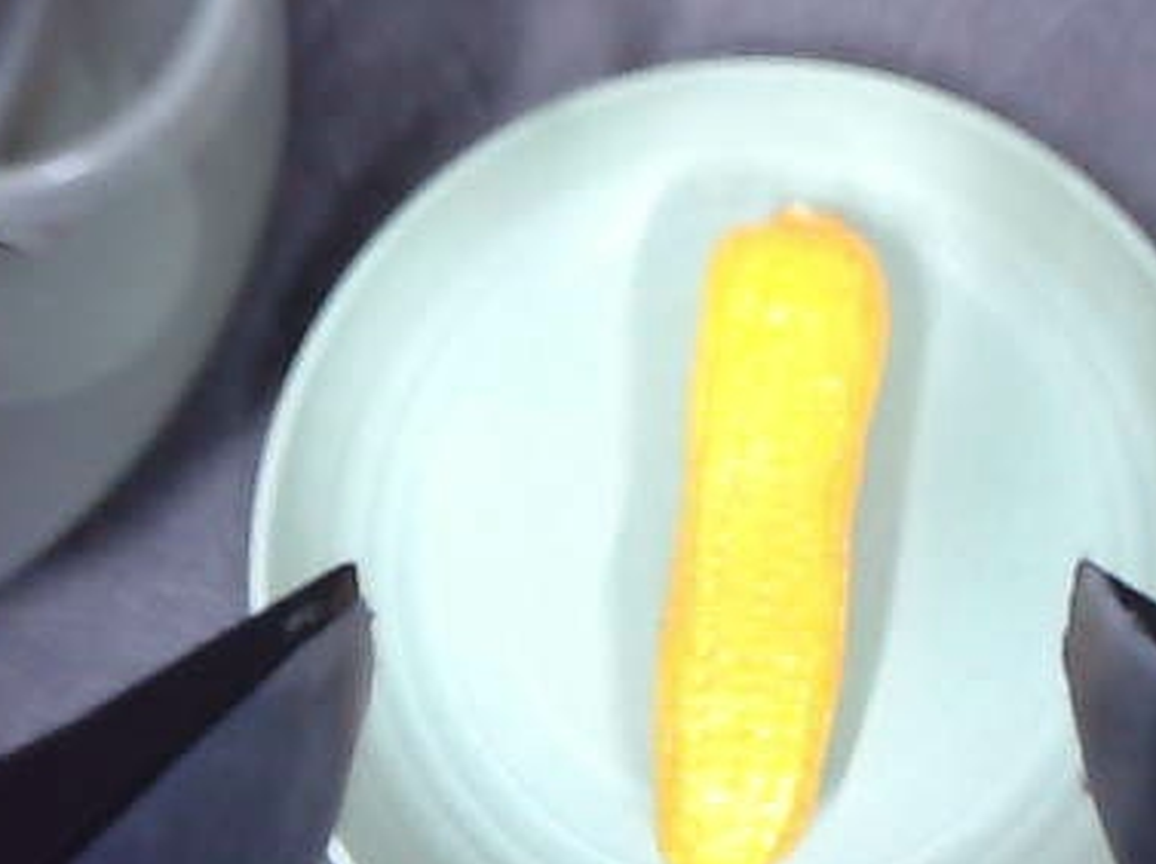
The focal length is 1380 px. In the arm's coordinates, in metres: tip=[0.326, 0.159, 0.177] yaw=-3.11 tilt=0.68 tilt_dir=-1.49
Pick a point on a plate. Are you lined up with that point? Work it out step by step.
Plate: pixel (473, 442)
Where the gripper would land if lowered straight down: (738, 680)
Gap right in the image ≈ -0.058 m
Gap up in the image ≈ 0.052 m
Image right, in the arm's axes = (cos(yaw), sin(yaw)) = (cos(-3.11), sin(-3.11)) = (-1.000, -0.032)
Image up, in the arm's axes = (-sin(yaw), cos(yaw)) = (0.032, -1.000)
Move = gap right · image right + gap up · image up = -0.058 · (-1.000, -0.032) + 0.052 · (0.032, -1.000) = (0.060, -0.050) m
New position = tip + move = (0.326, 0.159) + (0.060, -0.050) = (0.386, 0.109) m
Distance to move = √(0.060² + (-0.050)²) = 0.078 m
Lined up (within 0.02 m)? 0.078 ≥ 0.02, so no
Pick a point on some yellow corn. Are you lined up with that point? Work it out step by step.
Yellow corn: pixel (795, 292)
Where the gripper would land if lowered straight down: (738, 680)
Gap right in the image ≈ 0.011 m
Gap up in the image ≈ 0.074 m
Image right, in the arm's axes = (cos(yaw), sin(yaw)) = (cos(-3.11), sin(-3.11)) = (-1.000, -0.032)
Image up, in the arm's axes = (-sin(yaw), cos(yaw)) = (0.032, -1.000)
Move = gap right · image right + gap up · image up = 0.011 · (-1.000, -0.032) + 0.074 · (0.032, -1.000) = (-0.009, -0.074) m
New position = tip + move = (0.326, 0.159) + (-0.009, -0.074) = (0.317, 0.085) m
Distance to move = √((-0.009)² + (-0.074)²) = 0.075 m
Lined up (within 0.02 m)? 0.075 ≥ 0.02, so no
